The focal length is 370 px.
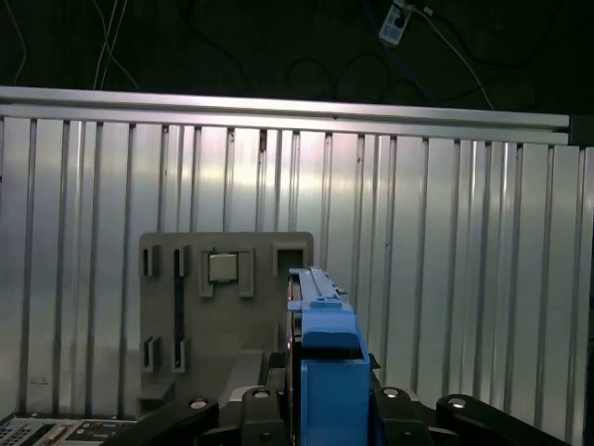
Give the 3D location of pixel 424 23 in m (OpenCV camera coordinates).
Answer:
(0.451, -0.715, 1.273)

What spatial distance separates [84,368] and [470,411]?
471 mm

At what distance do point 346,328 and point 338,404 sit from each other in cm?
2.3

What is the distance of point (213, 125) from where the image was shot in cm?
44.8

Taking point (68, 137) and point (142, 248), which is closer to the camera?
point (142, 248)

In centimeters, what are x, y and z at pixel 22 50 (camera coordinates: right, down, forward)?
(-95.8, -62.4, 127.8)

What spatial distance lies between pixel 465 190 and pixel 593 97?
1255mm

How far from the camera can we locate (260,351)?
1.436 ft

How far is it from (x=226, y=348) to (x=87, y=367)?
17.4cm

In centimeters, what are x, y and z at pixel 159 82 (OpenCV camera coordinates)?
(-47.2, -50.6, 126.4)

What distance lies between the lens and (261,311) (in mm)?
439

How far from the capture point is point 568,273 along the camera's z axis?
0.46 meters

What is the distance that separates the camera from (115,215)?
17.50 inches

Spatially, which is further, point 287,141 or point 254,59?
point 254,59

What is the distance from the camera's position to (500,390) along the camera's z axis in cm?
45.4

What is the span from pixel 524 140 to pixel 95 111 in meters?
0.53

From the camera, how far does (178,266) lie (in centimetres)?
42.2

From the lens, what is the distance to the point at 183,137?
0.45 meters

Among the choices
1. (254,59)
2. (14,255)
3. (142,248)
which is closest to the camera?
(142,248)

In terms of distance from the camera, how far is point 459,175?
45.3 centimetres

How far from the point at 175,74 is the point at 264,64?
31.0 centimetres

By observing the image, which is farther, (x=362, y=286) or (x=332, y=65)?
(x=332, y=65)

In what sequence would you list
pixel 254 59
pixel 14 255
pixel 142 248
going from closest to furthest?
pixel 142 248 → pixel 14 255 → pixel 254 59
